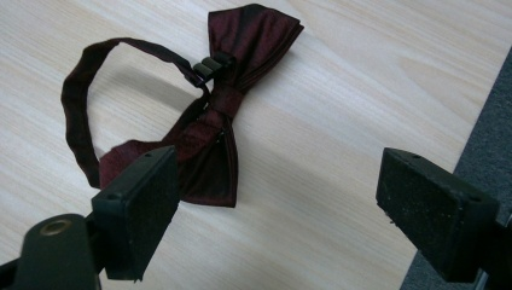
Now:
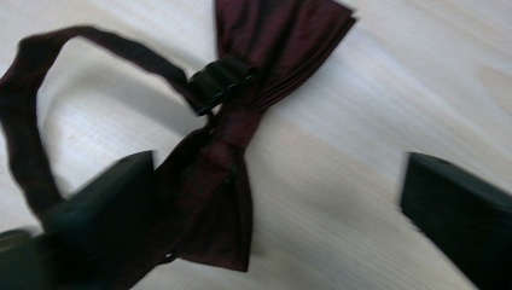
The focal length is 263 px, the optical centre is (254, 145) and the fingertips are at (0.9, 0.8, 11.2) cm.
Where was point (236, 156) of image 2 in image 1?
[225, 121]
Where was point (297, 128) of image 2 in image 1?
[270, 106]
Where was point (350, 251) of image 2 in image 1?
[316, 198]
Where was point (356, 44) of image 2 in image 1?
[309, 45]
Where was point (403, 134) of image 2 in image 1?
[349, 107]
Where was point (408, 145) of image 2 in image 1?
[353, 114]
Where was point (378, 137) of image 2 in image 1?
[330, 110]
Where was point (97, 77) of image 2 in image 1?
[125, 77]
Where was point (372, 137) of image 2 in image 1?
[326, 110]
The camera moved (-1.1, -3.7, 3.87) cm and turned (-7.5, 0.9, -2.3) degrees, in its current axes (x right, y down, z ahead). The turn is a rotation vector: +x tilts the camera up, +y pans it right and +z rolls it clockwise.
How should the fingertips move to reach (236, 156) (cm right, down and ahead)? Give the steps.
Match in image 1: (225, 121)
Lens distortion: small
Corrected for the turn = (225, 121) rotated by (7.5, -0.9, 2.3) degrees = (222, 84)
Shift in y = 84 - 156 = -72 px
Pixels from centre = 84 - 145 = -61 px
Depth = (focal length * move down - pixels from centre * move ahead) / shift = (263 * (-3.7) - (-61) * 3.87) / (-72) = (-973.1 - (-236.07)) / (-72) = -737.03 / (-72) = 10.2 cm
Right of the camera = (x - centre x) * depth / focal length = (236 - 254) * 10.2 / 263 = -0.7 cm
Down from the camera = (y - centre y) * depth / focal length = (156 - 145) * 10.2 / 263 = 0.4 cm
From the fingertips = (right, down, depth) - fingertips = (-0.7, 0.4, 10.2) - (0.9, 0.8, 11.2) = (-1.6, -0.4, -1.0) cm
Between the fingers? yes
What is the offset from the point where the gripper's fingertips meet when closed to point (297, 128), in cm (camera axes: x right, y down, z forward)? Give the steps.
Match in image 1: (270, 106)
Lens distortion: small
Corrected for the turn = (270, 106) rotated by (7.5, -0.9, 2.3) degrees = (269, 71)
Shift in y = 71 - 128 = -57 px
Pixels from centre = 71 - 145 = -74 px
Depth = (focal length * move down - pixels from centre * move ahead) / shift = (263 * (-3.7) - (-74) * 3.87) / (-57) = (-973.1 - (-286.38)) / (-57) = -686.72 / (-57) = 12.0 cm
Right of the camera = (x - centre x) * depth / focal length = (297 - 254) * 12.0 / 263 = 2.0 cm
Down from the camera = (y - centre y) * depth / focal length = (128 - 145) * 12.0 / 263 = -0.8 cm
From the fingertips = (right, down, depth) - fingertips = (2.0, -0.8, 12.0) - (0.9, 0.8, 11.2) = (1.1, -1.6, 0.8) cm
Between the fingers? maybe
